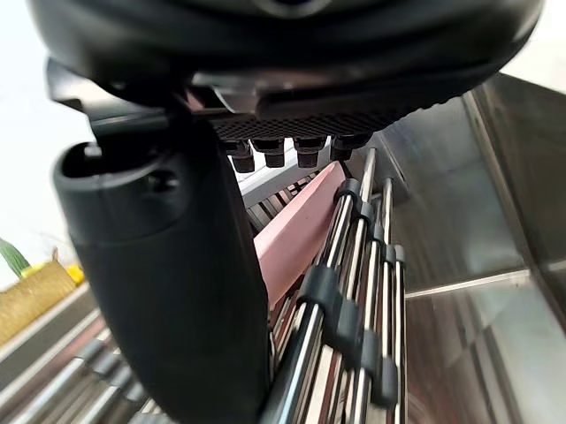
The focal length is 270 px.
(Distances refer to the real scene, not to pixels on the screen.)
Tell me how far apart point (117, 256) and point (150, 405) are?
18.6cm

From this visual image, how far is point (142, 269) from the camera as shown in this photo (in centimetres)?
4.7

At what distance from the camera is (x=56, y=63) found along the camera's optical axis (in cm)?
4.6

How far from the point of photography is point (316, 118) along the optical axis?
6.9cm

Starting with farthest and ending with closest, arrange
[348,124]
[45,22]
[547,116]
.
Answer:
[547,116] > [348,124] > [45,22]

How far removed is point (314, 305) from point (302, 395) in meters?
0.026

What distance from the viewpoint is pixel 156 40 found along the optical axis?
0.136 feet

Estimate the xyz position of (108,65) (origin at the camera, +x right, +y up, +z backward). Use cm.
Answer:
(-2.9, 2.5, -4.4)

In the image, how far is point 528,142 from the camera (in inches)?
7.16

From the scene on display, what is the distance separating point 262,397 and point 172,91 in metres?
0.075

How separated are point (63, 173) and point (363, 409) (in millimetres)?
100

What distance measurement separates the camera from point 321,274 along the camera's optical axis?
10.0 centimetres

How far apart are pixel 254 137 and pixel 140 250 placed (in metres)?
0.049

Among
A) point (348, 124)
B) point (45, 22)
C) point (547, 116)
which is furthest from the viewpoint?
point (547, 116)

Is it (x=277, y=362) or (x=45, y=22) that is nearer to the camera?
(x=45, y=22)

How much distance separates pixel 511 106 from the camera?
0.587 ft

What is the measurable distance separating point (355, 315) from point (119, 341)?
0.248ft

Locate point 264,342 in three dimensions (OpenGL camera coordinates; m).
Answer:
(-0.006, -0.032, -0.068)

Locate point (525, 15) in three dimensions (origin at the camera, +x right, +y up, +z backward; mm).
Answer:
(38, 32, -42)

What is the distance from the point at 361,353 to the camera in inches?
3.74

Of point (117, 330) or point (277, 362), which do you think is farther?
point (277, 362)

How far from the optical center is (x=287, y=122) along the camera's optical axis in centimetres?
7.1

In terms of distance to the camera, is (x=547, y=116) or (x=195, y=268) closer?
(x=195, y=268)
